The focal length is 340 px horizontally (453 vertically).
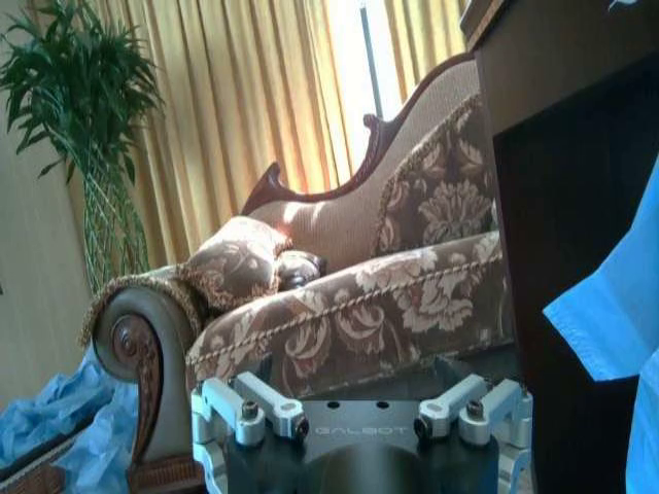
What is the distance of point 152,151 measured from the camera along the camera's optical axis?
2.520 m

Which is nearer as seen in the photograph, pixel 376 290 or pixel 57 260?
pixel 376 290

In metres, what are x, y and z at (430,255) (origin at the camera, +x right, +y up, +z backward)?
(0.281, -0.008, -0.956)

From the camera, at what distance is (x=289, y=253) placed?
165.1 centimetres

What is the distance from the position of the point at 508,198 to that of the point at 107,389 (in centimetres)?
170.4

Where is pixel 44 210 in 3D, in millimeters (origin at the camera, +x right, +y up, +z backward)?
(-2021, 218, -2324)

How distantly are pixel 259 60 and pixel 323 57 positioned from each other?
466 mm

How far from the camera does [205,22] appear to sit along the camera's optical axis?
243.1 cm

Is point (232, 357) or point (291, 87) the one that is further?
point (291, 87)

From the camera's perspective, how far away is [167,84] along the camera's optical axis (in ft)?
8.128

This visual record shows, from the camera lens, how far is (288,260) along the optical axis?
4.978ft

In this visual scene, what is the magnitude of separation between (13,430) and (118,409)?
1.408 feet

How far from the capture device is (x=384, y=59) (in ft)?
7.609

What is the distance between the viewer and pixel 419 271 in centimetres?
92.6

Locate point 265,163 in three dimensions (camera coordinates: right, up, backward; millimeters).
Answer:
(-491, 485, -2431)

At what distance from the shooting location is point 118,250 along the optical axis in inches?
85.67

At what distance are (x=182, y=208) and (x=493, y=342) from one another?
7.516 ft

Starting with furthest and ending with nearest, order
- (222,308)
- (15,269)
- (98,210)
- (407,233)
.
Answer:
(15,269), (98,210), (407,233), (222,308)

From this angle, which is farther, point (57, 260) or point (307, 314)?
point (57, 260)

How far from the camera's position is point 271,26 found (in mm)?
2381

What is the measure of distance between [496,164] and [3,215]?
288.7 centimetres

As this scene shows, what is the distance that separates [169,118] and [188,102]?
7.05 inches

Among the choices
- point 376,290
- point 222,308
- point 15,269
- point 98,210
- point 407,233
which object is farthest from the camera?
point 15,269
